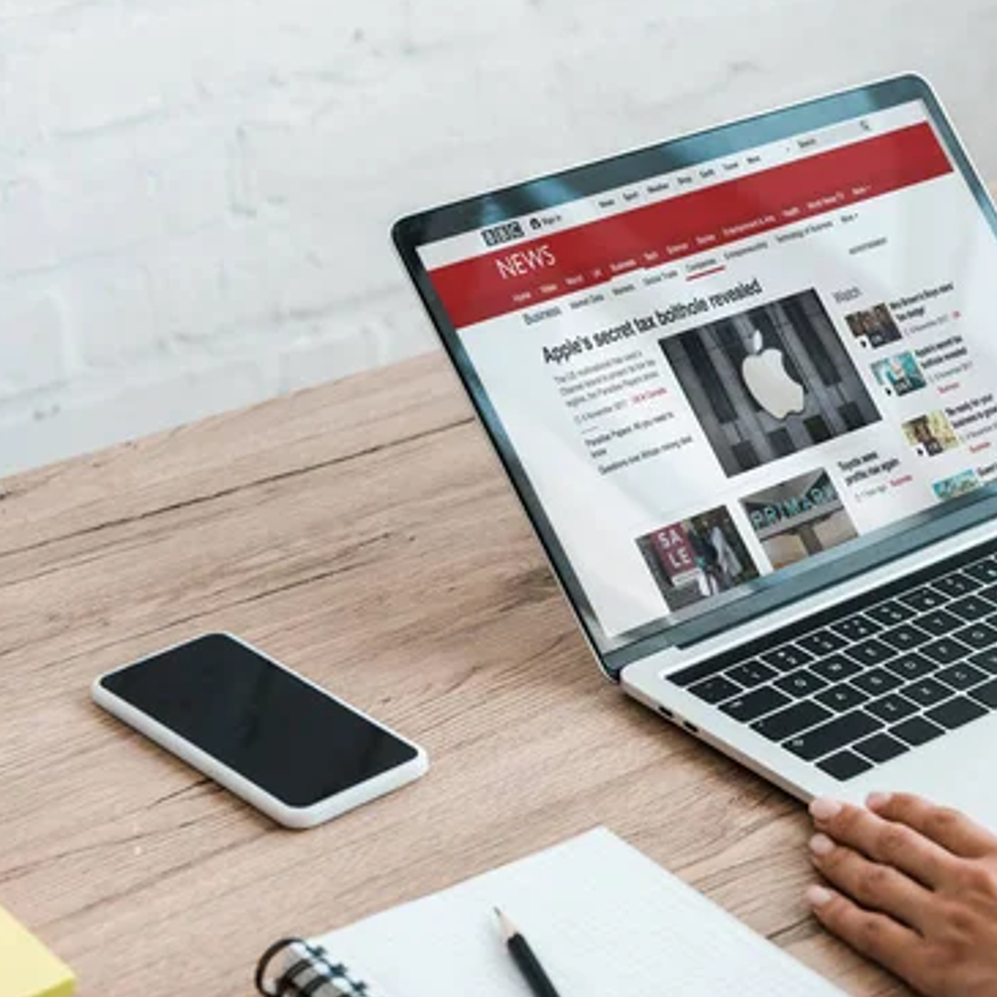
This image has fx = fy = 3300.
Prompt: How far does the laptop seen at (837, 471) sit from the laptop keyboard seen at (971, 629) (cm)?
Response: 11 centimetres.

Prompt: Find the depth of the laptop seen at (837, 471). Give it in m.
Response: 1.44 metres.

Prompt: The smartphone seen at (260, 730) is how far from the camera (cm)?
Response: 133 centimetres.

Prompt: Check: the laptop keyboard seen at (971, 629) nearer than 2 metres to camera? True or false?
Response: True.

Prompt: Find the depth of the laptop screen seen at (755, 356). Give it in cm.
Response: 145 centimetres.

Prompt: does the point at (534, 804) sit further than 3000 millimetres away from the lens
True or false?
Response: False.

